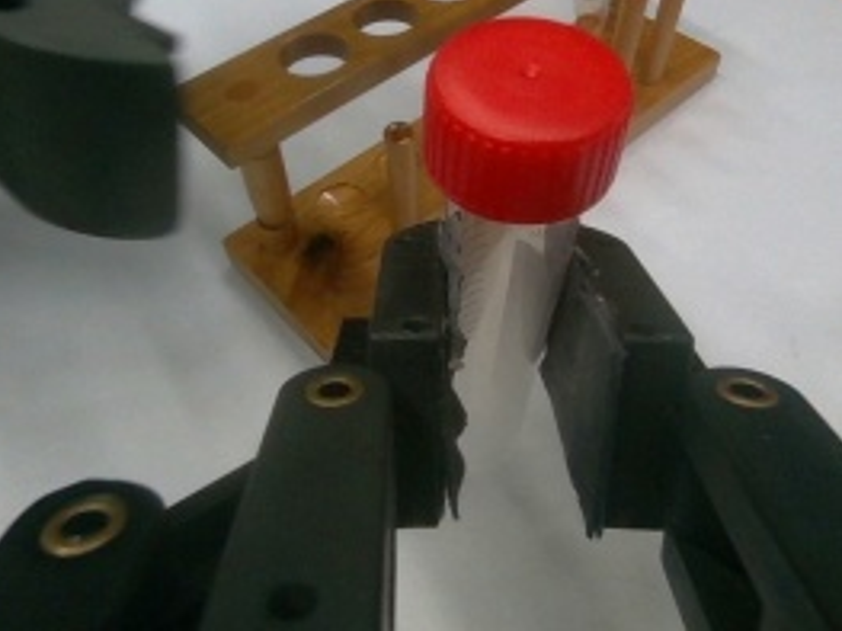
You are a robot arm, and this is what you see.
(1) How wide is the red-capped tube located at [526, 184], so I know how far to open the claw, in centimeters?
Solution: 1.7 cm
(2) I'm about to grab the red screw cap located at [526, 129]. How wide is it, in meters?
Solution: 0.017 m
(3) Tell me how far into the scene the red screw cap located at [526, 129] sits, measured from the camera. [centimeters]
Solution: 5.3 cm
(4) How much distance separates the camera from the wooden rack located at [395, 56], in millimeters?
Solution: 221 mm
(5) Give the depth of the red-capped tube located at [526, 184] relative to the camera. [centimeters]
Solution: 5.7 cm
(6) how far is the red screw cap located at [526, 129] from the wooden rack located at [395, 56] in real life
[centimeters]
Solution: 17.6 cm
